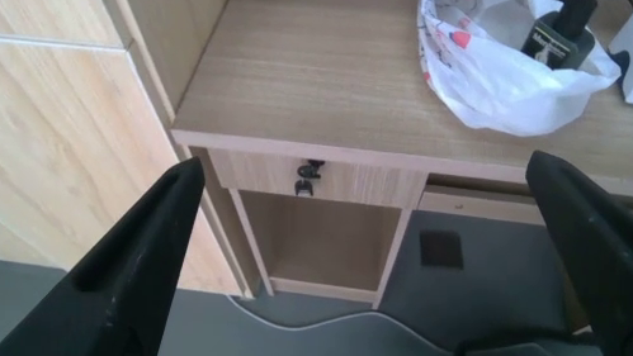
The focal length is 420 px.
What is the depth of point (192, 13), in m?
0.517
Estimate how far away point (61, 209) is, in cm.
72.4
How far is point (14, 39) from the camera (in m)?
0.410
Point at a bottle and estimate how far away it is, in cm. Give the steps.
Position in the image: (560, 43)
Edges: (542, 16), (593, 44)
Span in the image = √((593 − 542)² + (44 − 16)²) = 58 px
True span ≈ 6.1 cm
Distance from the camera = focal length × true span / span in the image = 420 × 6.1 / 58 = 44.2 cm
